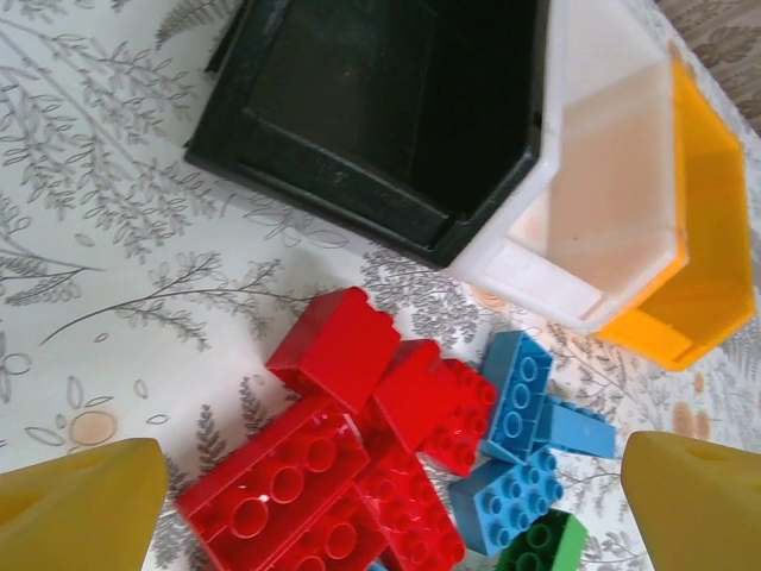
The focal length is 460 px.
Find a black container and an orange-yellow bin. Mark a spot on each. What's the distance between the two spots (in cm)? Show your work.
Black container: at (387, 115), depth ≈ 24.5 cm
Orange-yellow bin: at (696, 308), depth ≈ 33.9 cm
Difference across the image ≈ 25.2 cm
Depth difference = 33.9 - 24.5 = 9.4 cm
Total distance = sqrt(difference across the image^2 + depth difference^2) = sqrt(25.2^2 + 9.4^2) = 26.9 cm
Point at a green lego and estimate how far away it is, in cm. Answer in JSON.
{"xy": [551, 546], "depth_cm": 23.8}
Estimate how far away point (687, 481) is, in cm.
7.5
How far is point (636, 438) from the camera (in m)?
0.09
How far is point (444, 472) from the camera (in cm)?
22.8
